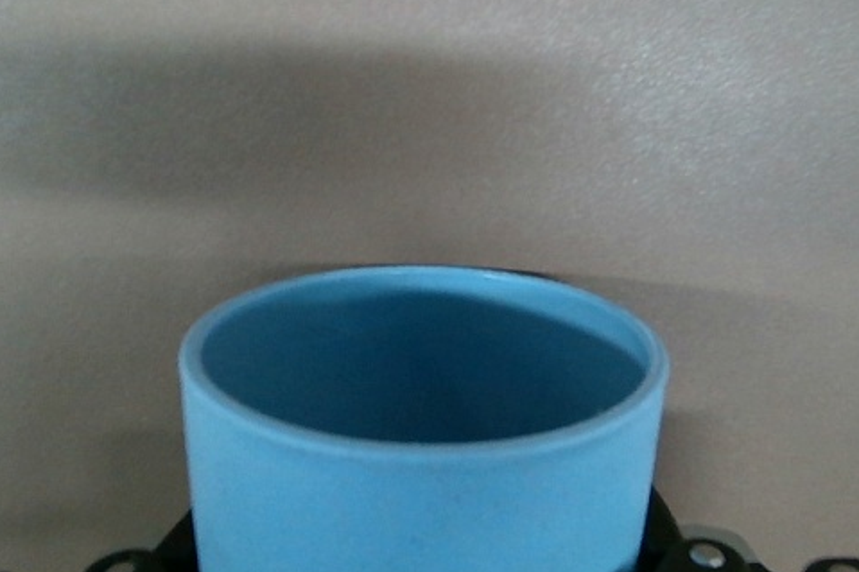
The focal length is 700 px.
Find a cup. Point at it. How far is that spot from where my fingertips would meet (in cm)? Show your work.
Where the fingertips would meet: pixel (435, 474), depth ~ 16.4 cm
Cup: pixel (486, 506), depth ~ 8.4 cm
Ahead = object depth - fingertip depth = 8.4 - 16.4 = -8.0 cm
Right of the fingertips ~ 1.1 cm
Down from the fingertips ~ -2.5 cm
Total distance = sqrt(ahead**2 + right**2 + down**2) = sqrt((-8.0)**2 + 1.1**2 + (-2.5)**2) = 8.5 cm
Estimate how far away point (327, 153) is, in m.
0.15
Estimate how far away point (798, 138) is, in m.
0.15
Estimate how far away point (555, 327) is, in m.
0.14
